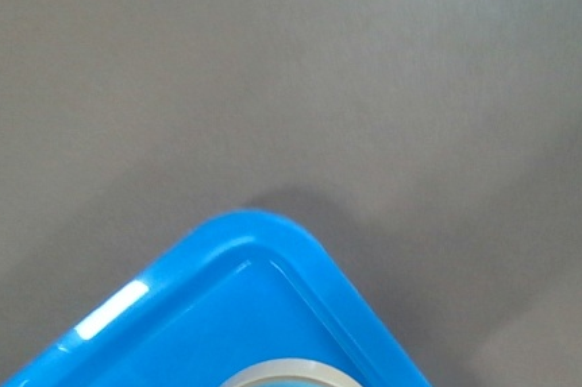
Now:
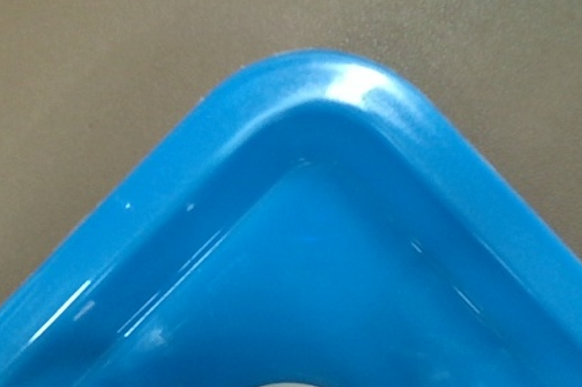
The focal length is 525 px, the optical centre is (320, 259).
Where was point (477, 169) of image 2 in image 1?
[346, 289]
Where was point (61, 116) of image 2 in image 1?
[103, 205]
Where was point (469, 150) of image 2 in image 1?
[342, 278]
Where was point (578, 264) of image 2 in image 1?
[399, 351]
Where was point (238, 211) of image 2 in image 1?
[208, 284]
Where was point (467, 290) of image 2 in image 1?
[345, 350]
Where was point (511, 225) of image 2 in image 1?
[362, 324]
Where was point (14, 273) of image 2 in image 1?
[63, 299]
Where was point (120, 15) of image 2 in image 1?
[147, 147]
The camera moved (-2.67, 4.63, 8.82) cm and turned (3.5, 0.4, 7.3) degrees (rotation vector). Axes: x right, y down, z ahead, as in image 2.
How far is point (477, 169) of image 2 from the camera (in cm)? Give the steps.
In image 1: (346, 289)
Lens distortion: small
Without the rotation = (346, 289) rotated by (-3.5, -0.4, -7.3) degrees = (348, 318)
Shift in y = 318 - 169 = 149 px
Pixels from centre = 318 - 259 = 59 px
Depth = (focal length * move down - pixels from centre * move ahead) / shift = (525 * 4.63 - 59 * 8.82) / 149 = (2430.75 - 520.38) / 149 = 1910.37 / 149 = 12.8 cm
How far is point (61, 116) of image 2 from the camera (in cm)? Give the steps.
In image 1: (103, 205)
Lens distortion: small
Without the rotation = (103, 205) rotated by (-3.5, -0.4, -7.3) degrees = (96, 265)
Shift in y = 265 - 116 = 149 px
Pixels from centre = 265 - 259 = 6 px
Depth = (focal length * move down - pixels from centre * move ahead) / shift = (525 * 4.63 - 6 * 8.82) / 149 = (2430.75 - 52.92) / 149 = 2377.83 / 149 = 16.0 cm
